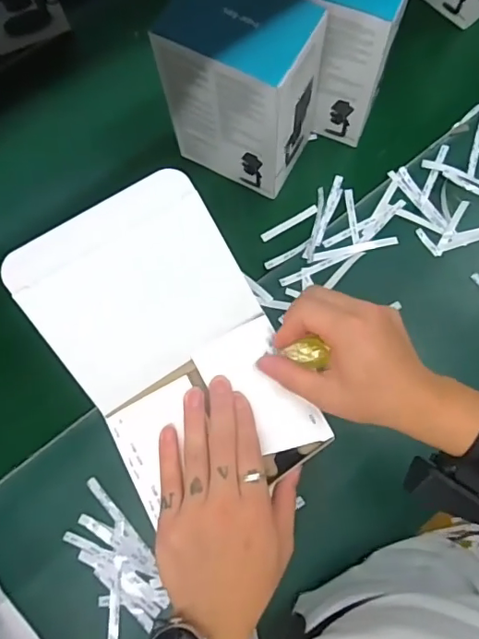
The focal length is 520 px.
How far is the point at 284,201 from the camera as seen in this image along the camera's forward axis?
716mm

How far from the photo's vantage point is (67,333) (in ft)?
1.29

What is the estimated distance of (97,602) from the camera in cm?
59.4

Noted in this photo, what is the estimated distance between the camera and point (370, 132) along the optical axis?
2.424 ft

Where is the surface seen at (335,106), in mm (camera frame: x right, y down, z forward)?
(128, -284, 664)

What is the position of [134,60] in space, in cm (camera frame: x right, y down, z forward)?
(-15.5, -38.7, 76.1)

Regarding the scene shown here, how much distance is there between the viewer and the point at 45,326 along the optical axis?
15.10 inches

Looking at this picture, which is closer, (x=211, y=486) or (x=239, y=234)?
(x=211, y=486)

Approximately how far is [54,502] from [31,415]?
26.1cm

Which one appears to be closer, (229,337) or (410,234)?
(229,337)

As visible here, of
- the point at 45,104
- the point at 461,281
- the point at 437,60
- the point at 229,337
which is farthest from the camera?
the point at 437,60

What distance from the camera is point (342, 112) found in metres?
0.67

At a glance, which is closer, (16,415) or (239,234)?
(239,234)

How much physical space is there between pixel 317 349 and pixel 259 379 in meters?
0.05

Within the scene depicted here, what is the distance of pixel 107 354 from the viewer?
0.41m

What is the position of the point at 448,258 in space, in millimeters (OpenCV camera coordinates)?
(279, -83, 673)

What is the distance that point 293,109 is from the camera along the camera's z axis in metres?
0.57

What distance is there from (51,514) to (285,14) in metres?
0.60

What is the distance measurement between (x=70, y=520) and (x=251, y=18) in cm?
57.3

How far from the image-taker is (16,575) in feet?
1.98

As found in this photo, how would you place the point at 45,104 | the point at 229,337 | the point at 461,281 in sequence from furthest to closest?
1. the point at 45,104
2. the point at 461,281
3. the point at 229,337

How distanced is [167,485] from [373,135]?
578 mm

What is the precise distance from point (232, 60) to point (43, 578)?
58.2cm
